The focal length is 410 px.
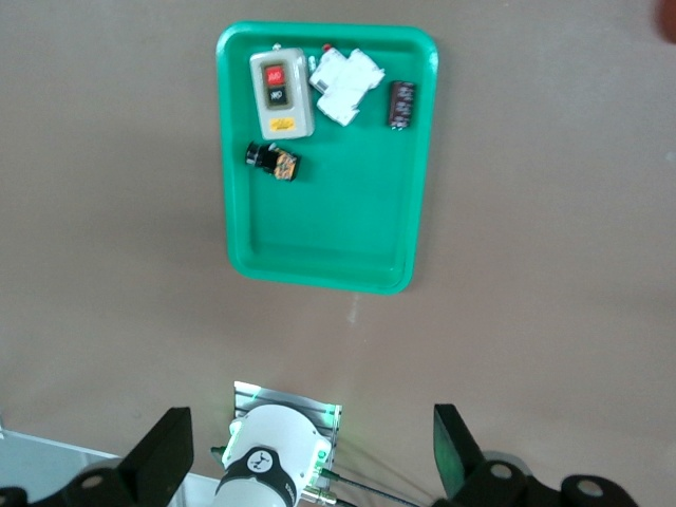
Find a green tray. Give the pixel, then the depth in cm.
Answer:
(318, 158), 54.6 cm

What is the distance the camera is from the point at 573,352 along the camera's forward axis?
591mm

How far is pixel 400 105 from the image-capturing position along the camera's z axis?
48.1 centimetres

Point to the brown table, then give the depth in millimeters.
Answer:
(549, 211), 522 millimeters

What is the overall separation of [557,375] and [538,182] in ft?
0.982

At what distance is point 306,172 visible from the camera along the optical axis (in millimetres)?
556

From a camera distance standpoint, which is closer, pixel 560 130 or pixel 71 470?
pixel 560 130

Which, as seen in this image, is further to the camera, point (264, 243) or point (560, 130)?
point (264, 243)

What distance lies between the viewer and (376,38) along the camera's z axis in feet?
1.531

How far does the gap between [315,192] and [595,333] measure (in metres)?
0.441

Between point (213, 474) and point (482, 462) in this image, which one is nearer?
point (482, 462)

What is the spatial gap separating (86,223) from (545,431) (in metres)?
0.808

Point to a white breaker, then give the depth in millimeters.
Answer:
(348, 86), 479 millimeters

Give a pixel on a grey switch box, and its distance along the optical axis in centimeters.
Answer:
[280,95], 47.8 centimeters

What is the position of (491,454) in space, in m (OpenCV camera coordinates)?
(0.255, 0.333, 0.688)

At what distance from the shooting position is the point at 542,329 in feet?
1.922

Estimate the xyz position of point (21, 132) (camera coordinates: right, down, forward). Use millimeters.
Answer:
(-477, -187, 606)

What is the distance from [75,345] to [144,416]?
0.189m

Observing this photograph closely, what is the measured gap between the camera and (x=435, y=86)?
485mm

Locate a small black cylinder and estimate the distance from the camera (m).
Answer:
(401, 104), 0.480 m

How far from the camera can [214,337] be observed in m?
0.693

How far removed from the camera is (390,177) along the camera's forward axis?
0.539 m
